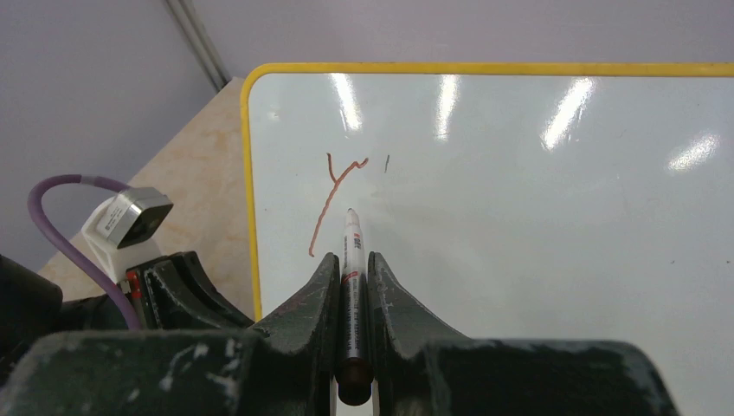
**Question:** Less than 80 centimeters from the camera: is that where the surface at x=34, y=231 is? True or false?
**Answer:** true

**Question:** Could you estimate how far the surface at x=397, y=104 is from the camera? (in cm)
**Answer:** approximately 21.8 centimeters

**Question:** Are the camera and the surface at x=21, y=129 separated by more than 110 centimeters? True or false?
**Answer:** false

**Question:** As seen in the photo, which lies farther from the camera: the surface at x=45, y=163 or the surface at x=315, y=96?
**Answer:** the surface at x=45, y=163

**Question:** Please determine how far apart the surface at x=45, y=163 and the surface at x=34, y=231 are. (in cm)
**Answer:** approximately 10.1 centimeters

